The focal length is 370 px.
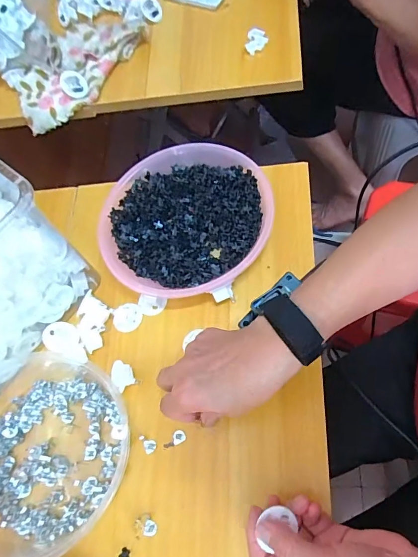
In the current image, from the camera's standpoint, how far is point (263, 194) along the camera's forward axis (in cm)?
42.3

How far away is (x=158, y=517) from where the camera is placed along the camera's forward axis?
1.102 ft

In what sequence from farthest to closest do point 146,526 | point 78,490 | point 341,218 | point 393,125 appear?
point 341,218, point 393,125, point 78,490, point 146,526

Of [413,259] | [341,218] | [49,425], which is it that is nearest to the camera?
[413,259]

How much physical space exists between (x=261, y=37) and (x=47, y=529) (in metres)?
0.65

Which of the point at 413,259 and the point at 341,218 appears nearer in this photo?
the point at 413,259

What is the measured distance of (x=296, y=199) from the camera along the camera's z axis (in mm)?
447

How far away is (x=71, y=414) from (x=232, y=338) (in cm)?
21.3

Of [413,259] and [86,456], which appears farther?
[86,456]

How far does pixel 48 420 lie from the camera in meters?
0.41

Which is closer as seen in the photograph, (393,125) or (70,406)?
(70,406)

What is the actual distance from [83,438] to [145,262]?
194 millimetres

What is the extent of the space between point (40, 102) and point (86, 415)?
45.7cm

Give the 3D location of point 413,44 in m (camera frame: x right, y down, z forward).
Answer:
(0.300, -0.329, 0.533)

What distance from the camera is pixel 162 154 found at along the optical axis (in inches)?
19.21

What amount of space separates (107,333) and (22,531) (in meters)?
0.20

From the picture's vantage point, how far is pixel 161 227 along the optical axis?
462mm

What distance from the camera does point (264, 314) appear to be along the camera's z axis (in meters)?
0.29

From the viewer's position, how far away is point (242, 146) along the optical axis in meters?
1.16

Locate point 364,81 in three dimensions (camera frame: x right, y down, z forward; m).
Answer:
(0.303, -0.363, 0.709)

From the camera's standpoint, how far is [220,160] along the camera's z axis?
47.1 cm

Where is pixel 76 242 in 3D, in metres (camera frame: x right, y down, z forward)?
(-0.159, -0.037, 0.540)

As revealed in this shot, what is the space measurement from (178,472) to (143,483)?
35mm
